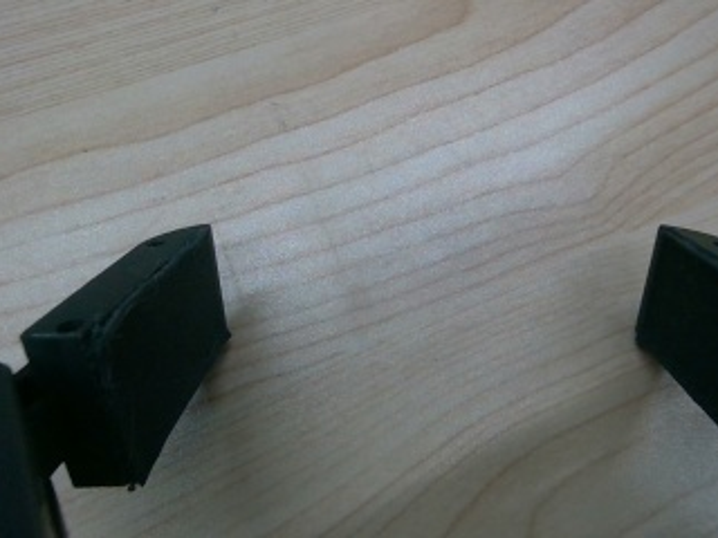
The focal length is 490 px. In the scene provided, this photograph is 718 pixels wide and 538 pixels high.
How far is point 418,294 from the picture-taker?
0.341 feet

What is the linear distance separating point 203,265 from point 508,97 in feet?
0.288

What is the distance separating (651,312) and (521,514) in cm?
4.4

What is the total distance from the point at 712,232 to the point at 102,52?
16.1 centimetres

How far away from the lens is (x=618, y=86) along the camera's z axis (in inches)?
4.87

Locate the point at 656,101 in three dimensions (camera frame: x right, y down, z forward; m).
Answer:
(0.078, -0.044, 0.121)

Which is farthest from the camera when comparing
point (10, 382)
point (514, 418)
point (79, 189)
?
point (79, 189)

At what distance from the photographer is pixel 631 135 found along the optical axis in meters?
0.117

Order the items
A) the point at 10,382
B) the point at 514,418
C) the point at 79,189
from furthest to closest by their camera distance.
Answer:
the point at 79,189 > the point at 514,418 > the point at 10,382

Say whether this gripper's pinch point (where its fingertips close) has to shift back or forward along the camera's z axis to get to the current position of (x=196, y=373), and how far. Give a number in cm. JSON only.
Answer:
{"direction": "back", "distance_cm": 2.4}

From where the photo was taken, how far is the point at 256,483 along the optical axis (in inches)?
3.62

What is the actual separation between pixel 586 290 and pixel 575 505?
4.3 cm

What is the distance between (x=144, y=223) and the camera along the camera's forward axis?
0.373 ft

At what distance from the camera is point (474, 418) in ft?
0.307

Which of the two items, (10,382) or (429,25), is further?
(429,25)

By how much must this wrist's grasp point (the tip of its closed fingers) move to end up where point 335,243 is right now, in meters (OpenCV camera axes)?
(-0.019, -0.001, 0.003)

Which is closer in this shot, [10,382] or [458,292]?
[10,382]

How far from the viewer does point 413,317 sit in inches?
4.03

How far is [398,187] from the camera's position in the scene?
115 millimetres

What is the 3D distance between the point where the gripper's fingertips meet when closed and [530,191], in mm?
30

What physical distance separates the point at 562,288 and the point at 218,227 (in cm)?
7.7

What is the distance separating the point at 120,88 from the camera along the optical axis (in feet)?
0.425

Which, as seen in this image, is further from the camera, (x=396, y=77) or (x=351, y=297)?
(x=396, y=77)

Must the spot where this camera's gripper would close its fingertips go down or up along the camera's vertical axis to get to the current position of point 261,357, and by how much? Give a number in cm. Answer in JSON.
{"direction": "down", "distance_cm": 2.3}

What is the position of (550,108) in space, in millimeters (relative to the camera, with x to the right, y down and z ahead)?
(50, -41, 122)

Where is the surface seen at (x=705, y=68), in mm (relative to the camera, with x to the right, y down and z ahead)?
(95, -55, 125)

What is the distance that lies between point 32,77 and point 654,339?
0.159 metres
